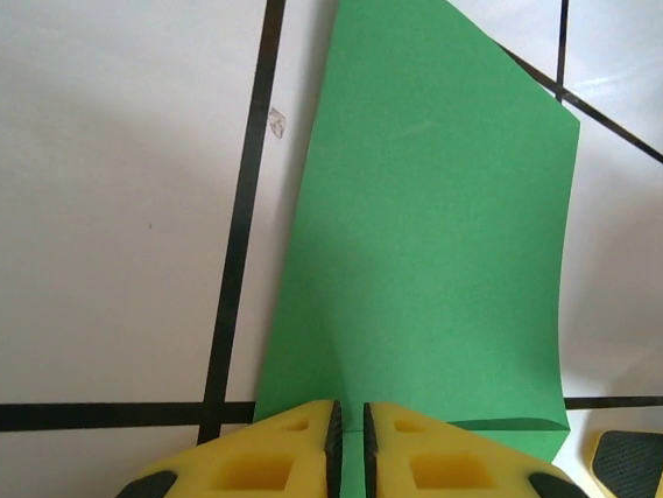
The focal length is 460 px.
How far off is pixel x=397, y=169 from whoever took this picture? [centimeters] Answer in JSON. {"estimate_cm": 10.6}
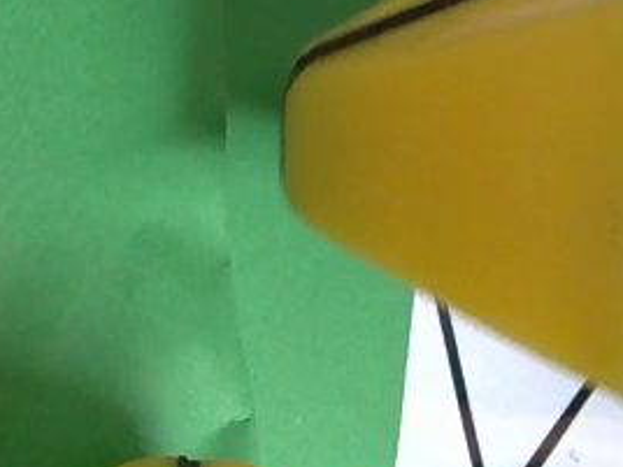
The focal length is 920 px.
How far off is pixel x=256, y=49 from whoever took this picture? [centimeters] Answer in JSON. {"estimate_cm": 11.8}
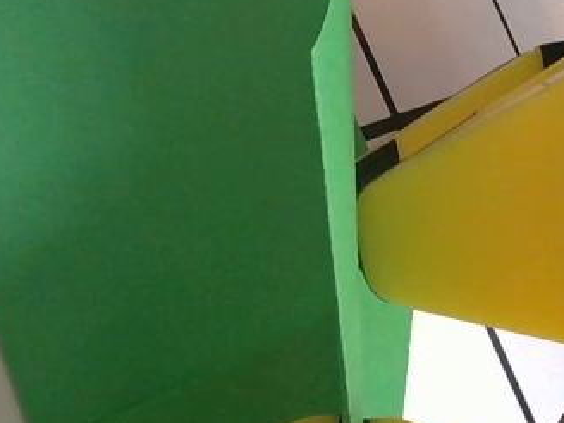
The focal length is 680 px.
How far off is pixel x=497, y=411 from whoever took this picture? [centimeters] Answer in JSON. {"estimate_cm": 17.3}
